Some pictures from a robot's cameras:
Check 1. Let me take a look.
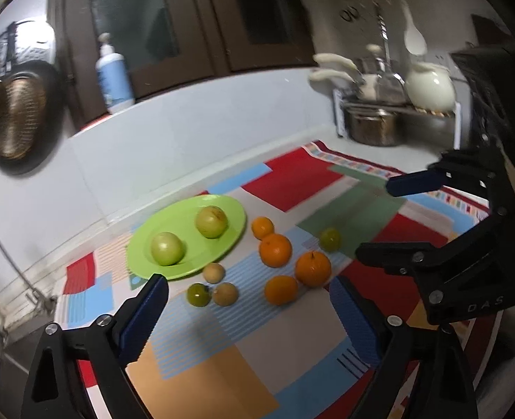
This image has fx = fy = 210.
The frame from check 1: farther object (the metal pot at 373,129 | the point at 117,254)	The metal pot at 373,129.
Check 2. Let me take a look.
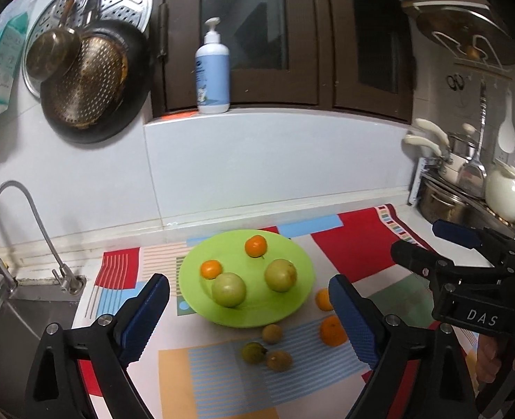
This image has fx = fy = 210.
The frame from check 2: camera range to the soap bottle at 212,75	311mm.
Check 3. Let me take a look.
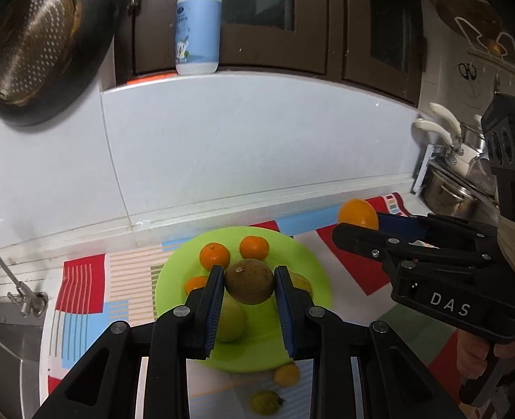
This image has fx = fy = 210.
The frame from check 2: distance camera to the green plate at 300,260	361mm.
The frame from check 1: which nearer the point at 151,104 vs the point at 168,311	The point at 168,311.
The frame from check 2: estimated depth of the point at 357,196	519mm.
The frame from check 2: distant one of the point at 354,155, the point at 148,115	The point at 354,155.
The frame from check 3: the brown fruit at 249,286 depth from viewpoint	103mm.
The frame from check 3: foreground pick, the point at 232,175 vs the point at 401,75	The point at 232,175.
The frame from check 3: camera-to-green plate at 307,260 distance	293mm.
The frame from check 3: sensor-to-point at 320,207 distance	406mm.
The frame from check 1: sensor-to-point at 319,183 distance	419mm.
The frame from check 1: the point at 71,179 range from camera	304mm.
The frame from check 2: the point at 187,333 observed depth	248mm.
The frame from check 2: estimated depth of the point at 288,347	234mm.
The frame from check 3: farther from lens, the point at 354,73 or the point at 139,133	The point at 354,73.
